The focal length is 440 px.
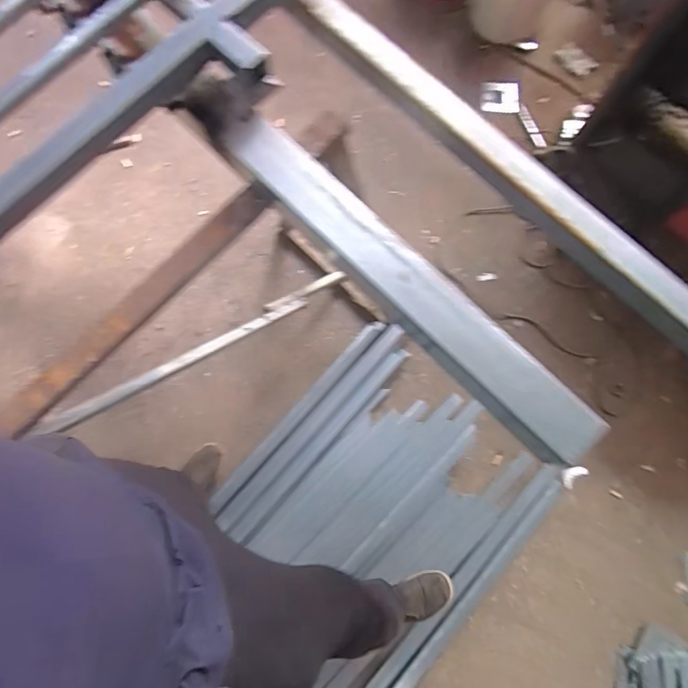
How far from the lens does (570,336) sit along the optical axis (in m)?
1.574

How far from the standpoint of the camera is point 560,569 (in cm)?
133.5

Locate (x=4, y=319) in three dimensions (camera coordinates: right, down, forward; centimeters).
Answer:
(-118.0, -8.1, 152.4)

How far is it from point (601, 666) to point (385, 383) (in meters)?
1.073

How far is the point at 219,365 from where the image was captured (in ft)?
4.871

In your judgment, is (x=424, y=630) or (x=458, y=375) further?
(x=424, y=630)

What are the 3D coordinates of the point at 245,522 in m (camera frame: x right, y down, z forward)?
(-0.288, 0.525, 1.255)

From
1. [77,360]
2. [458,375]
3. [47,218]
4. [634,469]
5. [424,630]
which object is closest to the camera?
[458,375]

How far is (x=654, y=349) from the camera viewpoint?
4.964 ft

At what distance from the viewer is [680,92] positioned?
5.884 feet

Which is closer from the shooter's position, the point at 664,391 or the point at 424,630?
the point at 424,630

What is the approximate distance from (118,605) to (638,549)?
1.578 m

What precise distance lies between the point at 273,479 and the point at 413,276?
2.952ft

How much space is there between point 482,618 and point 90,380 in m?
1.487

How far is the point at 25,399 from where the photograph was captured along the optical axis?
70.2 centimetres

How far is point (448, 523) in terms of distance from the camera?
1.355m

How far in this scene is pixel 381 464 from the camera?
132.8 cm

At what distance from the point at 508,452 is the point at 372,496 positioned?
483 mm

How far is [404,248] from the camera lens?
0.663 metres

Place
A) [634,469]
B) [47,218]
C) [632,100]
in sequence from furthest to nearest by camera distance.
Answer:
[632,100], [47,218], [634,469]

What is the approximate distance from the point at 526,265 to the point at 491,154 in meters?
1.048

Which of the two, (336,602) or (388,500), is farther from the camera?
(388,500)

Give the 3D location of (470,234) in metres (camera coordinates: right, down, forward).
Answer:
(0.469, -0.402, 1.644)
